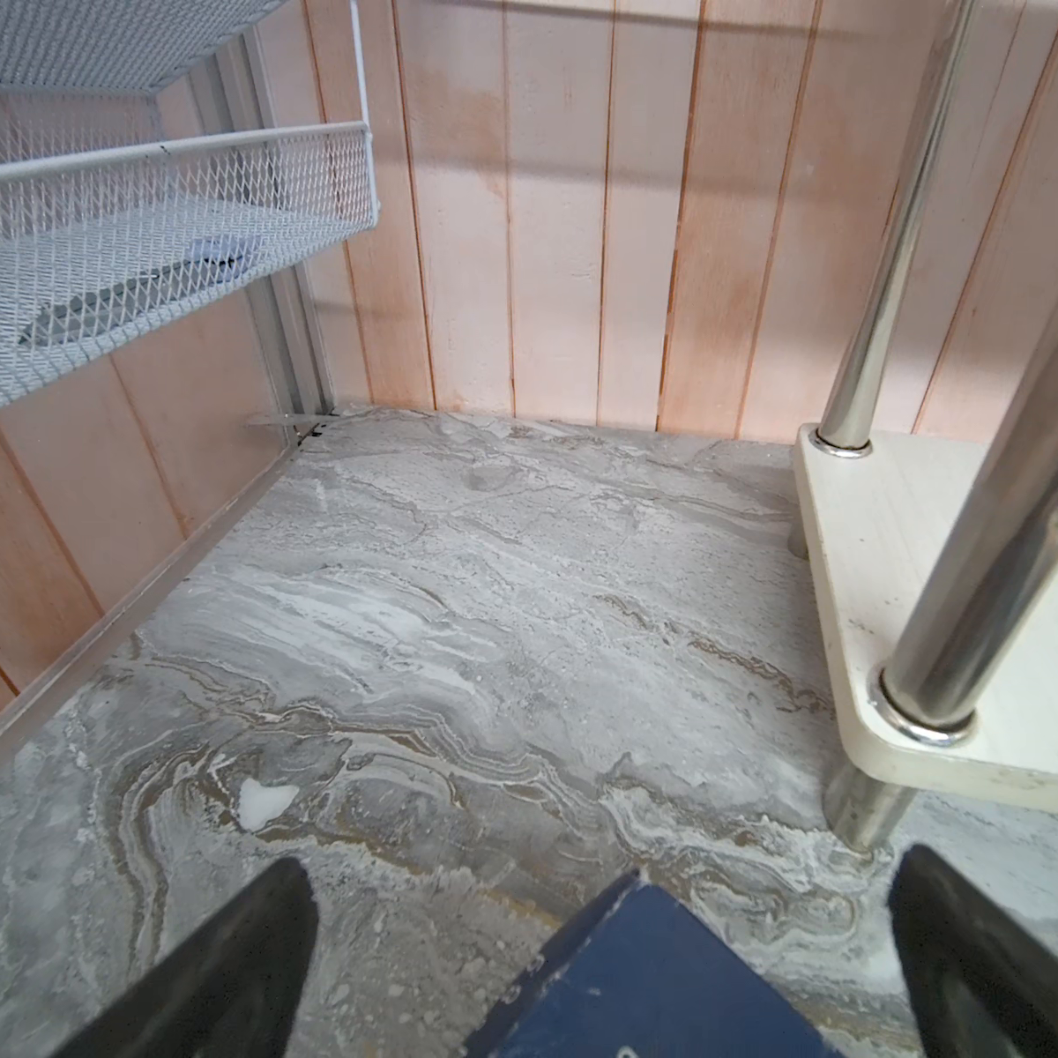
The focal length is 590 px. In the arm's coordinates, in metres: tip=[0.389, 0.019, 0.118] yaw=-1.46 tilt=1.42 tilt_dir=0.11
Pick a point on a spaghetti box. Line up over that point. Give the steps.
Spaghetti box: pixel (632, 986)
Going straight down, the gripper lands at: (588, 1001)
Error right in the picture ≈ 0.009 m
Error up in the picture ≈ 0.003 m
Picture right, in the arm's axes = (cos(yaw), sin(yaw)) = (cos(-1.46), sin(-1.46)) = (0.111, -0.994)
Picture up, in the arm's axes = (-sin(yaw), cos(yaw)) = (0.994, 0.111)
Move = error right × picture right + error up × picture up = 0.009 × (0.111, -0.994) + 0.003 × (0.994, 0.111) = (0.004, -0.009) m
Goal = tip + move = (0.389, 0.019) + (0.004, -0.009) = (0.393, 0.010) m
Length of the move = √(0.004² + (-0.009)²) = 0.010 m
Lined up before the move (within 0.02 m)? 0.010 < 0.02, so yes
